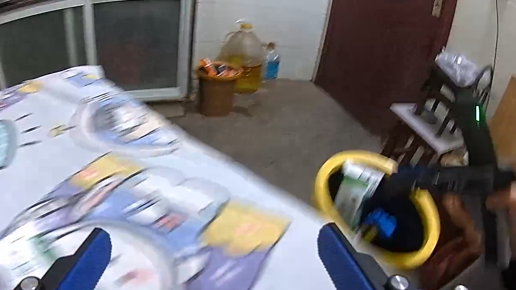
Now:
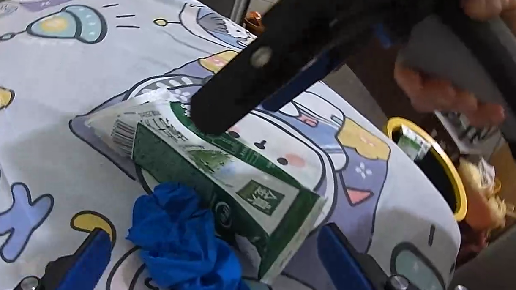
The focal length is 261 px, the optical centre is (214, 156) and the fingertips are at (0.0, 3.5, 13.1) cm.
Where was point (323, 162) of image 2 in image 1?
[168, 276]
